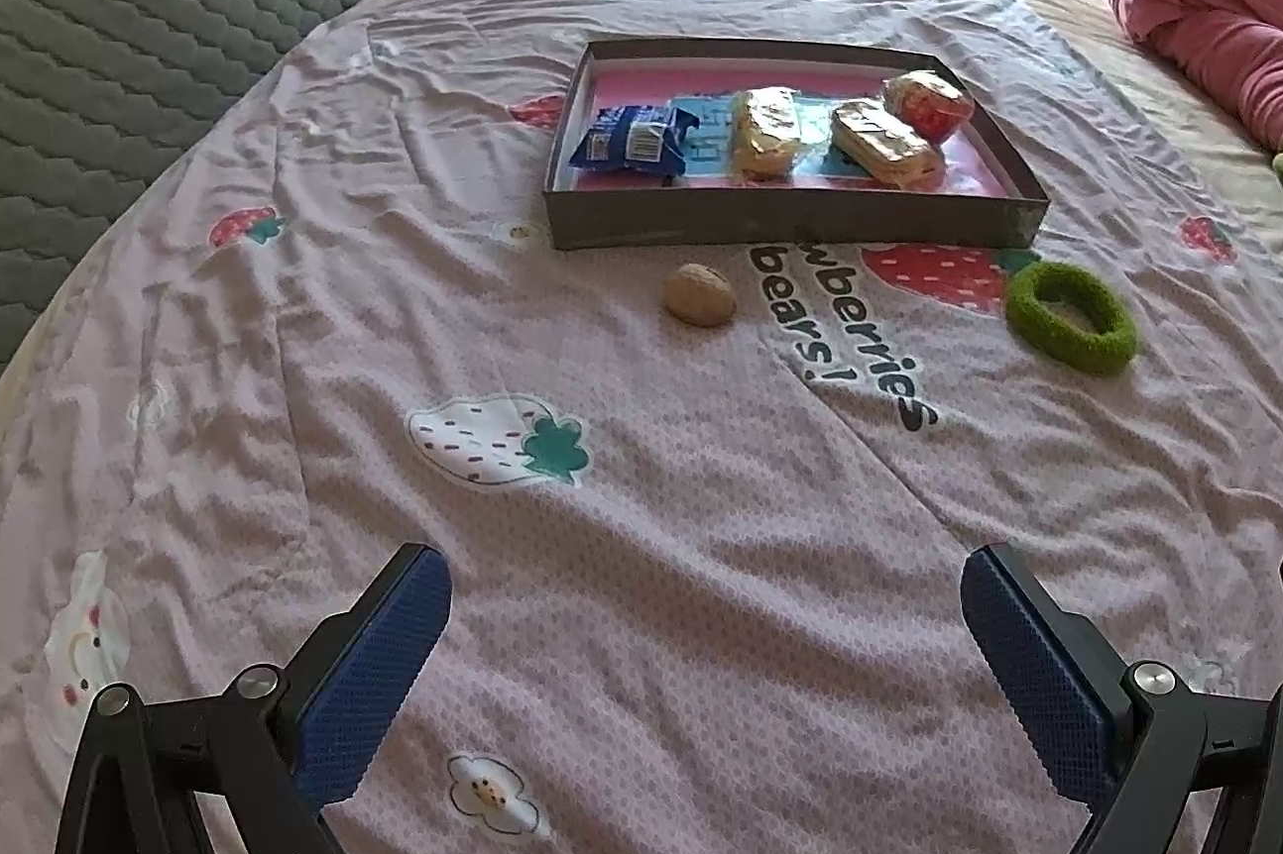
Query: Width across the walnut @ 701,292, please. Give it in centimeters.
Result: 3.5
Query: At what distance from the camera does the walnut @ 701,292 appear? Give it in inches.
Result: 11.5
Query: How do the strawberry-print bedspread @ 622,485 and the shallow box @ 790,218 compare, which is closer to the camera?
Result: strawberry-print bedspread
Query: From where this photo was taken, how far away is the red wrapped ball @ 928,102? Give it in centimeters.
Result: 37.7
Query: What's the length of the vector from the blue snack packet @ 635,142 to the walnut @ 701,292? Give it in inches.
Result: 5.1
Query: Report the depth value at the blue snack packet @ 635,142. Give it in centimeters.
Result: 35.8
